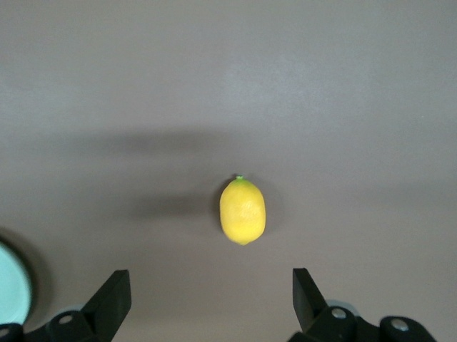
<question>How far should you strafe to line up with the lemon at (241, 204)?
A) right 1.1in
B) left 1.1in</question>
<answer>A) right 1.1in</answer>
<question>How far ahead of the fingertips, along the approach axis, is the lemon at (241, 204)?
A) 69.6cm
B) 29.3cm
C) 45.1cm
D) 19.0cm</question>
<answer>D) 19.0cm</answer>
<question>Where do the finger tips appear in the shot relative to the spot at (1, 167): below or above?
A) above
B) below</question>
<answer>B) below</answer>
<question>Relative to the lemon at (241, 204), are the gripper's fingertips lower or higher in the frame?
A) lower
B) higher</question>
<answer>A) lower</answer>
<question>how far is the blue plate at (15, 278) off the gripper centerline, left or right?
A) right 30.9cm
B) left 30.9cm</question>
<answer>B) left 30.9cm</answer>
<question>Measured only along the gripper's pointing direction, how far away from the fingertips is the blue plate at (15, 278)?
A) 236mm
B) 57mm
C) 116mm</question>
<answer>A) 236mm</answer>
